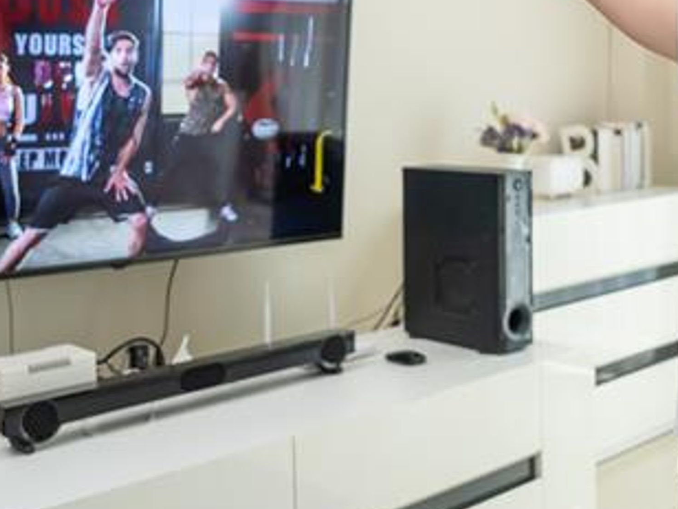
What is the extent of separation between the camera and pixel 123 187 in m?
2.61

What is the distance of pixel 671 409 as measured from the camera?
161 inches

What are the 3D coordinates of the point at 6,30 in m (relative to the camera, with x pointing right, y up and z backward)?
(-0.63, 0.43, -2.39)

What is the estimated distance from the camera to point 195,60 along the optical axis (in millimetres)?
2658

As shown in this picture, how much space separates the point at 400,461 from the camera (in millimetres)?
2508

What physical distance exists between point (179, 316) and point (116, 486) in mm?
1011

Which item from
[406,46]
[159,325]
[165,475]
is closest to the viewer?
[165,475]

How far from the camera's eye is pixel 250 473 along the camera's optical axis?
2.26m

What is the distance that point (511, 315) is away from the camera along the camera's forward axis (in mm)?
2892

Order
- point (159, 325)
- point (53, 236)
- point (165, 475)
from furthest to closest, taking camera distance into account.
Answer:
point (159, 325) > point (53, 236) > point (165, 475)

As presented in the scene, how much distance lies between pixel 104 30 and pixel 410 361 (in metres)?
1.02

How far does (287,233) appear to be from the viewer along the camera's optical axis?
2.92 metres

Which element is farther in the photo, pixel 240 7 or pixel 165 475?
pixel 240 7

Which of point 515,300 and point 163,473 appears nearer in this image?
point 163,473

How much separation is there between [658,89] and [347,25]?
6.47ft

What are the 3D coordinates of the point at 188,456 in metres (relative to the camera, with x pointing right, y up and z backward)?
(-0.27, -0.37, -2.23)

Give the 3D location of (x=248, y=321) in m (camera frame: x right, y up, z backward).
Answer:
(-0.24, -0.18, -3.23)

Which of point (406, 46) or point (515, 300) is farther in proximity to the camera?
point (406, 46)

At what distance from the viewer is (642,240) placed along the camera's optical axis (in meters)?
3.88

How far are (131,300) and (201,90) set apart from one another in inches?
23.8

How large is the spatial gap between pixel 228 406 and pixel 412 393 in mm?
396

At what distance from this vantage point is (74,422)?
7.94ft

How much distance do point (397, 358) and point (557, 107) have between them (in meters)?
1.71
